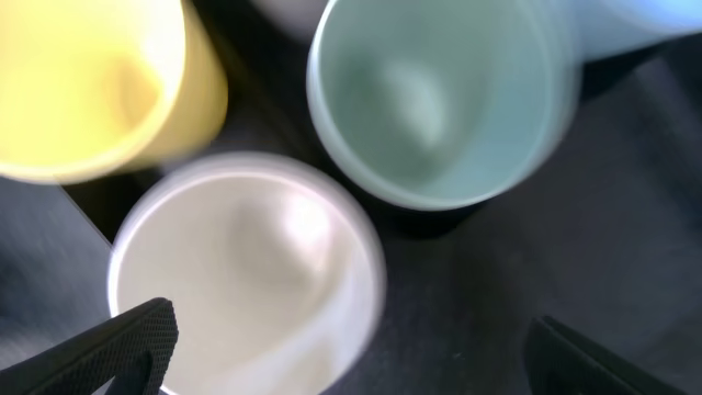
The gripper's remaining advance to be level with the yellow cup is 105 mm.
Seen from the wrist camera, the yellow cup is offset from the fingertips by 115 mm left.
